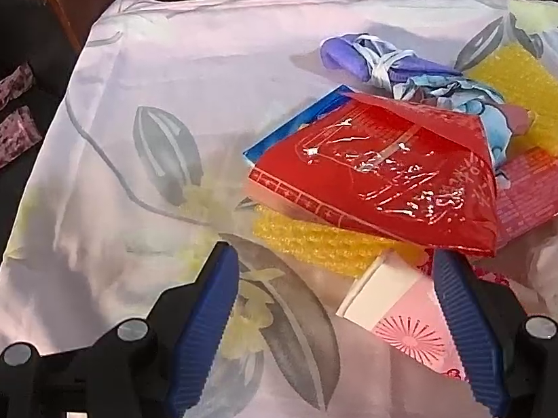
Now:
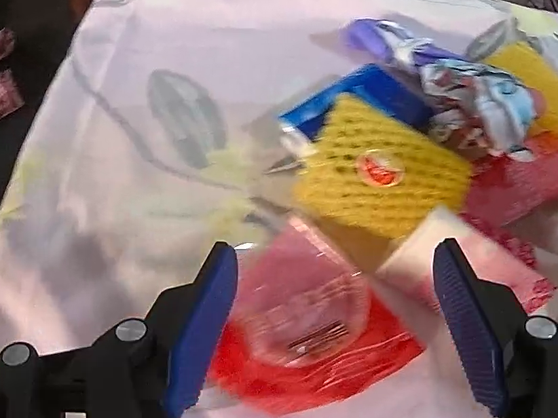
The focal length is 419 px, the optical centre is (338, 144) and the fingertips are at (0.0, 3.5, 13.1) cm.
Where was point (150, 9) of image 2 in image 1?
[137, 44]
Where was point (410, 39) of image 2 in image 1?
[390, 53]
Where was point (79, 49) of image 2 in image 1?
[72, 90]
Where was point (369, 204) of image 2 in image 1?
[332, 241]
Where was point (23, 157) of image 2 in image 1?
[24, 199]
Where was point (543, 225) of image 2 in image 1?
[528, 256]
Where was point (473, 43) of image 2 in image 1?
[466, 48]
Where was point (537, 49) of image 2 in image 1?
[537, 48]
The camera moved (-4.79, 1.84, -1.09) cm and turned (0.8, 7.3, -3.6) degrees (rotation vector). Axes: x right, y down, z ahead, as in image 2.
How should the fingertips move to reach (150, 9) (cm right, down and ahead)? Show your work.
Match in image 1: (137, 44)
Lens distortion: significant, but it mostly cancels in the depth
Corrected for the turn = (137, 44) rotated by (-0.8, -7.3, 3.6) degrees = (75, 28)
Disparity in x = 75 − 150 = -75 px
Pixels from centre = 75 − 338 = -263 px
Depth = (focal length × move right − pixels from centre × move ahead) / disparity = (419 × (-4.79) − (-263) × (-1.09)) / (-75) = (-2007.01 − 286.67) / (-75) = -2293.68 / (-75) = 30.6 cm
Right of the camera ≈ -15.4 cm
Down from the camera ≈ -11.1 cm
From the fingertips = (right, down, depth) − fingertips = (-15.4, -11.1, 30.6) − (0.0, 3.5, 13.1) = (-15.4, -14.6, 17.5) cm
Is that point where the fingertips would close? no
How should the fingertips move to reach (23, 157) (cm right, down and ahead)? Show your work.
Match in image 1: (24, 199)
Lens distortion: too large to triangulate
Estimated depth ≈ 20.6 cm
Right of the camera ≈ -19.5 cm
Down from the camera ≈ 0.8 cm
From the fingertips = (right, down, depth) − fingertips = (-19.5, 0.8, 20.6) − (0.0, 3.5, 13.1) = (-19.5, -2.7, 7.5) cm
Is that point where the fingertips would close? no
